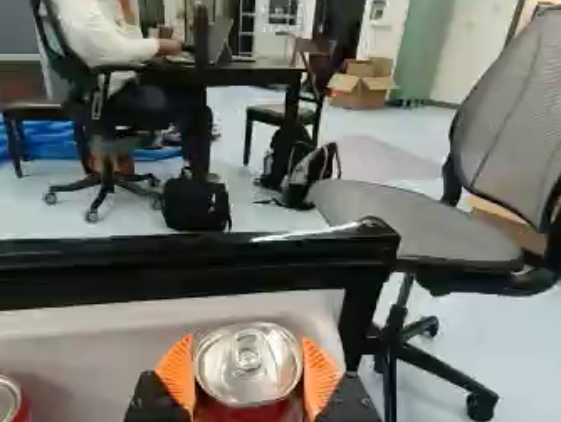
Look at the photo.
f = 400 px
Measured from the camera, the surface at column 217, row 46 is 7.5 feet away.
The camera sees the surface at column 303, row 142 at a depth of 9.1 feet.
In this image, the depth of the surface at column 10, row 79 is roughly 10.4 feet.
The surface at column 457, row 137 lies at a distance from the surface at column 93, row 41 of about 5.4 feet.
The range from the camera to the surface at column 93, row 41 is 6.5 feet.
